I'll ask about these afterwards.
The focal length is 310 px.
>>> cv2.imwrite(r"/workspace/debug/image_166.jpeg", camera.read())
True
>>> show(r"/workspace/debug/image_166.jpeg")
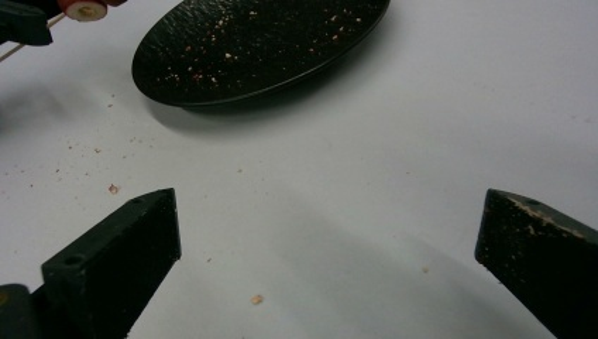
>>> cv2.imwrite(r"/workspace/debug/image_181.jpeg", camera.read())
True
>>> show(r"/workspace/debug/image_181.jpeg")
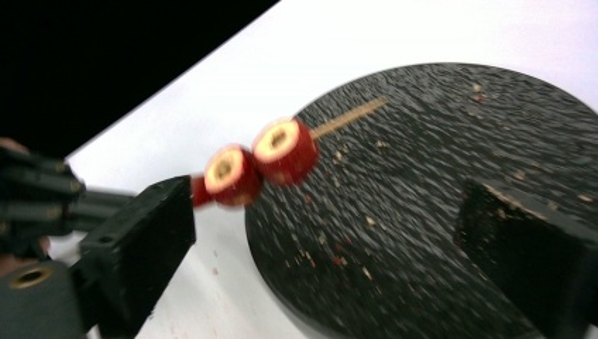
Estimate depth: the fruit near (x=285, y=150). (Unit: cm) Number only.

14.0

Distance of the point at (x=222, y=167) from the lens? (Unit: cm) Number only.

15.3

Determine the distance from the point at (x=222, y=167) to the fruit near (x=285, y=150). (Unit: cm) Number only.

3.5

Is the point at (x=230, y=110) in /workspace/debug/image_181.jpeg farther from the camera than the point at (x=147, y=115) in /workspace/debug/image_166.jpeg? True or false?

true

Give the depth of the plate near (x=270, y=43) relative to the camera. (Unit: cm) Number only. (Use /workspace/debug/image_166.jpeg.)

23.4

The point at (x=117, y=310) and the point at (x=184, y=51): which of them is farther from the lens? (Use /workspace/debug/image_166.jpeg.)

point at (x=184, y=51)

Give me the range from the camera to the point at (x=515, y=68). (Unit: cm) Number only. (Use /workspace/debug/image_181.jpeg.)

23.4

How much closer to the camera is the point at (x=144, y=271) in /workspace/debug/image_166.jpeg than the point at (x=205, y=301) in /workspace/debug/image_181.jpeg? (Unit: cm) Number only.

13.1

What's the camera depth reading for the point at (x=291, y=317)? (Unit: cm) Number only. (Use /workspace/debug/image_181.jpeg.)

17.5

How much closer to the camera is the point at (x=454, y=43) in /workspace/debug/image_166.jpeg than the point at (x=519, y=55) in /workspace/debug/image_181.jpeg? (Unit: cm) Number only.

4.8

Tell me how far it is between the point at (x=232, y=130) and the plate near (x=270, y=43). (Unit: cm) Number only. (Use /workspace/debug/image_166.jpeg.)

8.3

